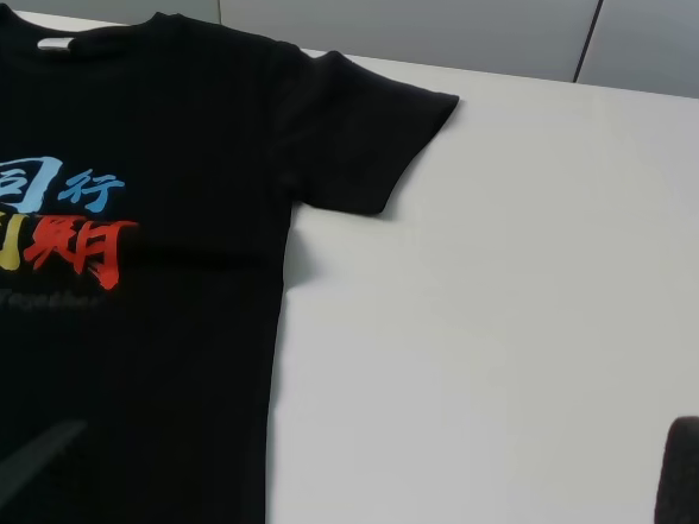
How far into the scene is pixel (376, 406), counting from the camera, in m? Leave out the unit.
0.398

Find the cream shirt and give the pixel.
Not in this picture

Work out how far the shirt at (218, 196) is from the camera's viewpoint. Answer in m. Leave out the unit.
0.482

